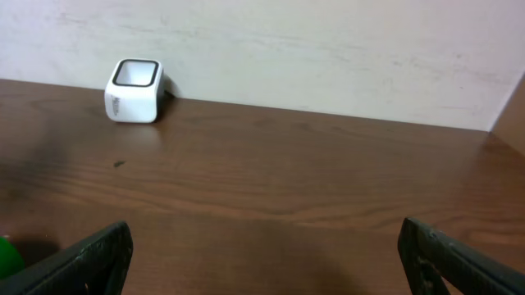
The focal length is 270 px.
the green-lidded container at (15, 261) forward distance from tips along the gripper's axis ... 0.08 metres
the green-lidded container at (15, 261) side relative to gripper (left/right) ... left
